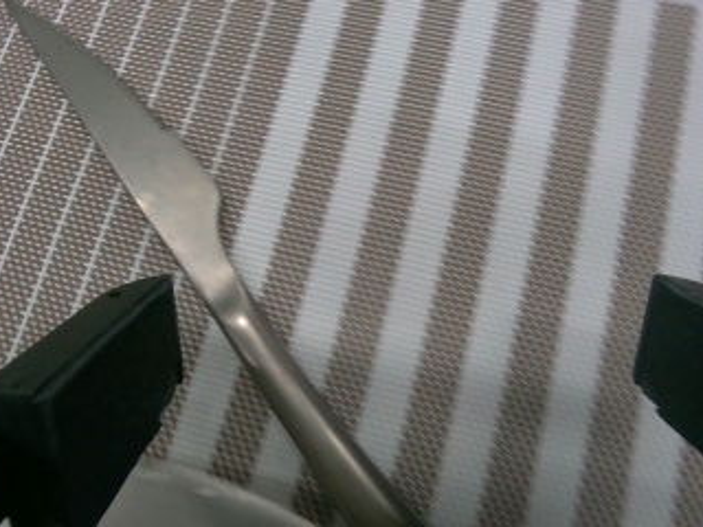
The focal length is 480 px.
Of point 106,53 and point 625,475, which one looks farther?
point 106,53

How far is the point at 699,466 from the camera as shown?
116 mm

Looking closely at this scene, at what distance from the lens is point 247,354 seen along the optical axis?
0.13 metres

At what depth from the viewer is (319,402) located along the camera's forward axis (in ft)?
0.40

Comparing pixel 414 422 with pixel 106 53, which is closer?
pixel 414 422

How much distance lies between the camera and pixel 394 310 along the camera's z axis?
127mm

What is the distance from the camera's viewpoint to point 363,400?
0.12 metres

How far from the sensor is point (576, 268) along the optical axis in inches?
4.99

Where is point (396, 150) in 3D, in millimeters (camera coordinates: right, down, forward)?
(13, -32, 136)

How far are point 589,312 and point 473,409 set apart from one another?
0.131ft

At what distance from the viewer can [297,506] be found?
0.12 m

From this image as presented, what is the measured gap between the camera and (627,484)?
11.6 centimetres

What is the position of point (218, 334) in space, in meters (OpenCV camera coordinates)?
(-0.035, 0.019, 0.128)

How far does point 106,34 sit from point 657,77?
0.17m

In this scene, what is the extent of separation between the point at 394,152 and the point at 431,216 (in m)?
0.02

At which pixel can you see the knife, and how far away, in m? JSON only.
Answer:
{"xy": [194, 236], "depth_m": 0.134}

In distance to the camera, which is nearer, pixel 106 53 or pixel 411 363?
pixel 411 363

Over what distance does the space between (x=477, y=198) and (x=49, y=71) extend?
0.13 metres
